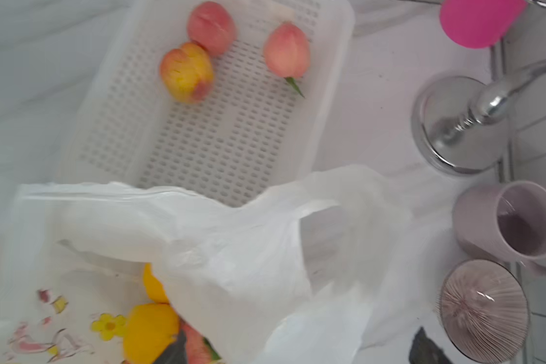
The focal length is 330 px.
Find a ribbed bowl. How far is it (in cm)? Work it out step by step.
Position in the image: (484, 310)
Edge pixels: (438, 312), (528, 312)
Apparent size = 528 - 438 = 90 px
True size: about 10.6 cm
Depth = focal length * true size / apparent size = 330 * 10.6 / 90 = 38.9 cm
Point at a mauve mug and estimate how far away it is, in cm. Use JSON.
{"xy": [512, 224], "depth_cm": 43.6}
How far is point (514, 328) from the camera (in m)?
0.400
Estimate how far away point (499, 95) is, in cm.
40.7
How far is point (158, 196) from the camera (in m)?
0.236
